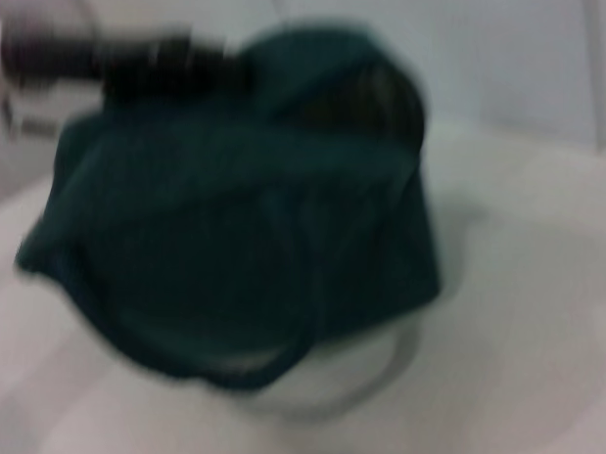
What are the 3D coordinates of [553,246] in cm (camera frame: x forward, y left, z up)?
(41.1, -17.4, -1.3)

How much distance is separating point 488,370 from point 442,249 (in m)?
0.114

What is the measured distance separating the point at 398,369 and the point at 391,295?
4.7 centimetres

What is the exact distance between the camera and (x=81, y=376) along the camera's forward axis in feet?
1.499

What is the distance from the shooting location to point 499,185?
1.563 ft

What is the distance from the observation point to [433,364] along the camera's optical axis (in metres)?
0.369

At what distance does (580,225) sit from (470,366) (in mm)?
139

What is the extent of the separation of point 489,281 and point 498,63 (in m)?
0.196

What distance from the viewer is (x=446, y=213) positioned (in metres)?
0.475

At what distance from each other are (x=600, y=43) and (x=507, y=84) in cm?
9.2

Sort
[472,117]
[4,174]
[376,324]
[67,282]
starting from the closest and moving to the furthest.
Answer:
[67,282] → [376,324] → [472,117] → [4,174]

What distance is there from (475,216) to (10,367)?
39.1 cm

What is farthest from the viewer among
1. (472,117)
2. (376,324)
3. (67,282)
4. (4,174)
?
(4,174)

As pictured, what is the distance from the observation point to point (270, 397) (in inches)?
15.29

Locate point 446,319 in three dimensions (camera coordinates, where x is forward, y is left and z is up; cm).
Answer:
(39.3, -9.6, -6.2)

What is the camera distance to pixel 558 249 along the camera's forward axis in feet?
1.337

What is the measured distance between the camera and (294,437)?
0.360 meters

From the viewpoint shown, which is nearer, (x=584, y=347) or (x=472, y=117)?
(x=584, y=347)

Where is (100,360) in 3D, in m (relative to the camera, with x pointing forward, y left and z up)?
(0.464, 0.156, -0.103)

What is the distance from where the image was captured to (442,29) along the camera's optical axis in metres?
0.511

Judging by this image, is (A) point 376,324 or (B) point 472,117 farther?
(B) point 472,117

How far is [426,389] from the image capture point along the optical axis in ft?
1.172
